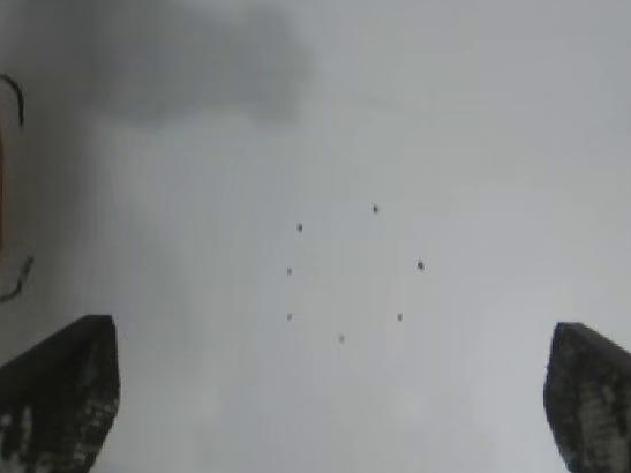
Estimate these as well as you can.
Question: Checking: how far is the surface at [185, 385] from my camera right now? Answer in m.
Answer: Measured from the camera, the surface at [185, 385] is 0.363 m away.

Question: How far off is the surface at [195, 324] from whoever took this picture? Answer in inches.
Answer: The range from the camera to the surface at [195, 324] is 14.1 in.

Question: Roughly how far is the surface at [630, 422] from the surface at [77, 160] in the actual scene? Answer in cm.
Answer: Straight-line distance, the surface at [630, 422] to the surface at [77, 160]: 33.3 cm.

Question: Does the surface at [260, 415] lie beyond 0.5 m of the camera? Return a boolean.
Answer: false

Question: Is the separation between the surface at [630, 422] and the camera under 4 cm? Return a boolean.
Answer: false

